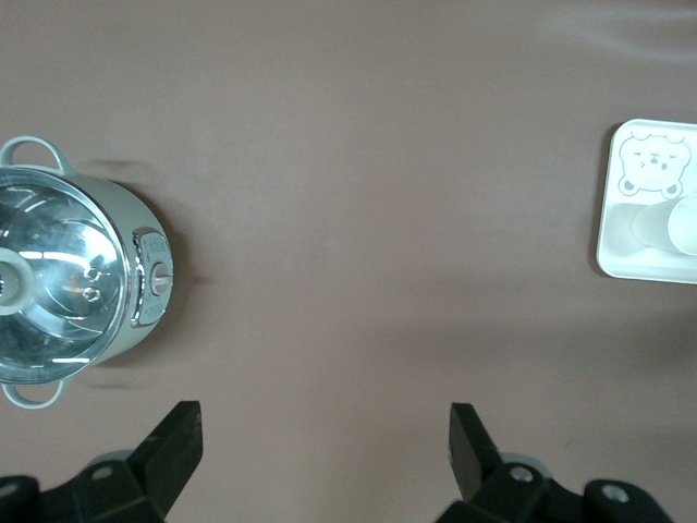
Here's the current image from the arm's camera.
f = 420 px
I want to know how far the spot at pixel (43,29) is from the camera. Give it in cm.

56.7cm

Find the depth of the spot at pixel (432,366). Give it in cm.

61.6cm

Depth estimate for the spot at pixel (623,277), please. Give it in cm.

60.0cm

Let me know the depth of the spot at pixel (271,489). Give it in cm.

62.9cm

